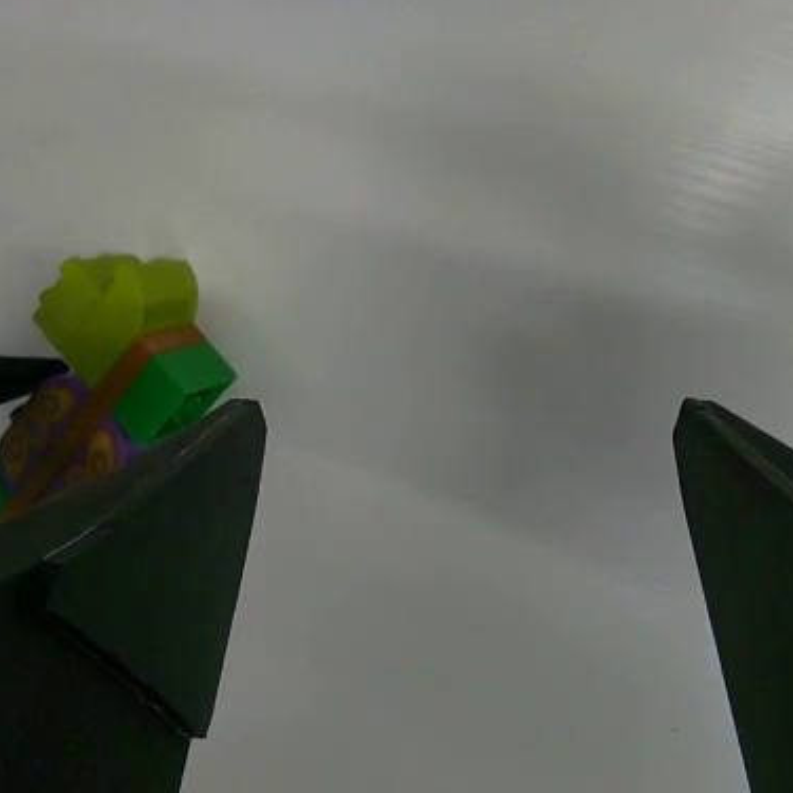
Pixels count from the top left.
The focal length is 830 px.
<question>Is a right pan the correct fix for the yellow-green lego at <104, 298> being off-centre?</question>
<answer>no</answer>
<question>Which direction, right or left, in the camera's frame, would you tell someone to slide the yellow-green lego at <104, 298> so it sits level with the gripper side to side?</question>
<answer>right</answer>
